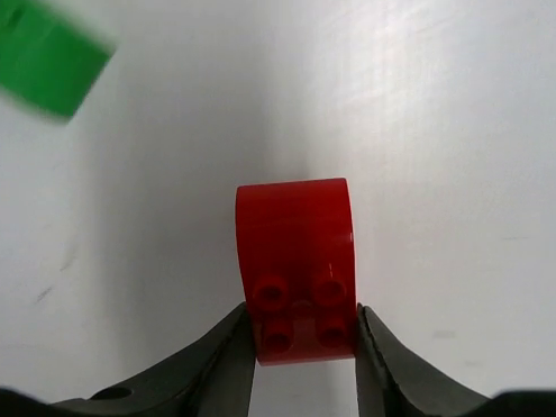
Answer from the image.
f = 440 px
Shove the green lego at (21, 45) away from the red arched lego at (295, 245): does it go right or left in this picture? Answer in JSON.
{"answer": "left"}
Which direction would be a mistaken instruction for sliding from the red arched lego at (295, 245) over to the green lego at (21, 45) in this image, right or left? Answer in JSON.
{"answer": "right"}
